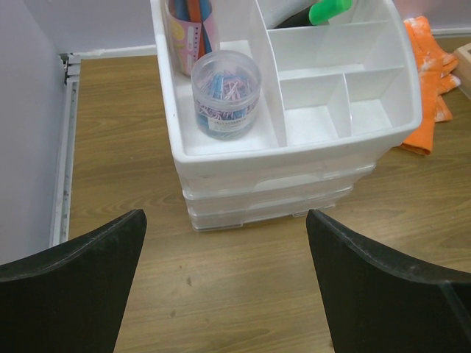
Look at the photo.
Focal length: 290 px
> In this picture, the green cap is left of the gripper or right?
My answer: right.
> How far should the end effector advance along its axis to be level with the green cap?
0.202 m forward.
